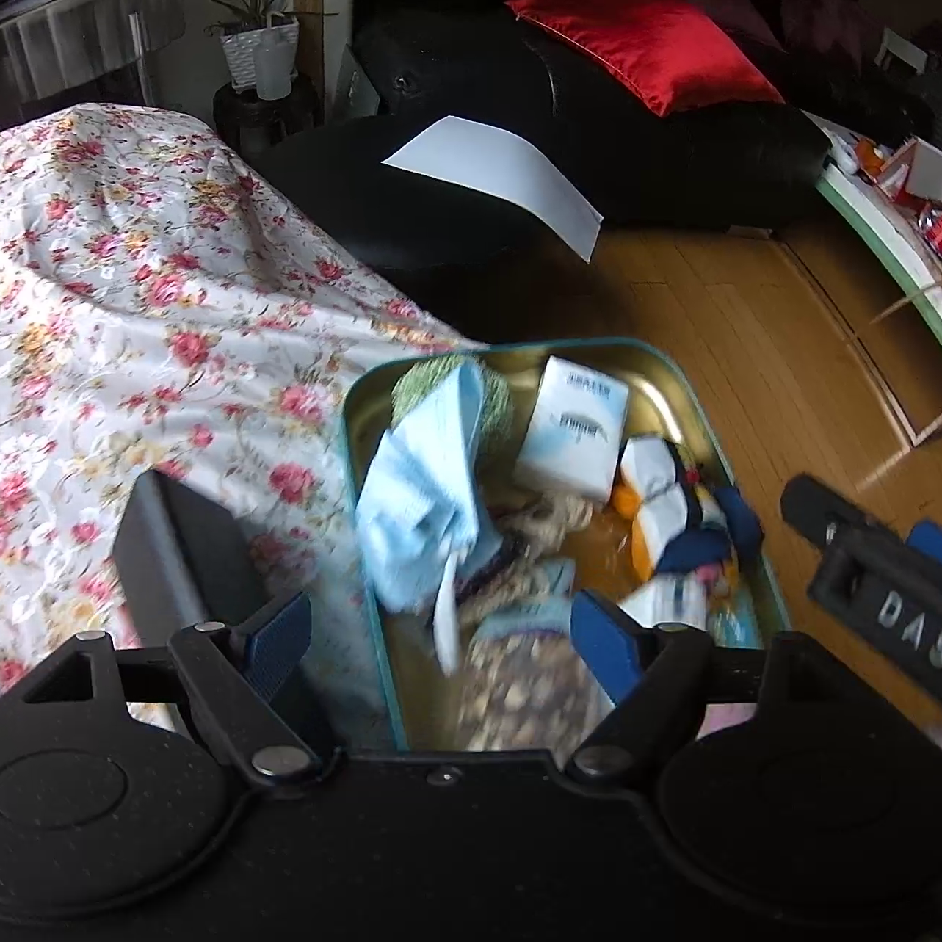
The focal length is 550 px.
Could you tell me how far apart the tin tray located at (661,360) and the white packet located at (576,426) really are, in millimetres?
77 millimetres
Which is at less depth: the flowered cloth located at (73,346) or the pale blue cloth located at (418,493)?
the pale blue cloth
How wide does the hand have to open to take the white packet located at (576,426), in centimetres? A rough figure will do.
5 centimetres
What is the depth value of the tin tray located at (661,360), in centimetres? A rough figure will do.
30 centimetres
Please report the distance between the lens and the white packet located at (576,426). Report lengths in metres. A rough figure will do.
0.28 metres
